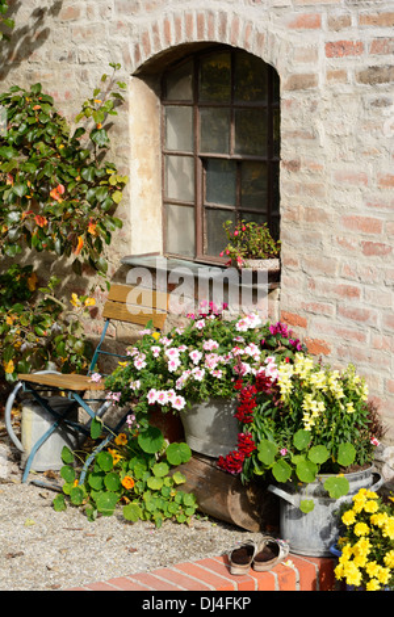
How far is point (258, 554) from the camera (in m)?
4.324
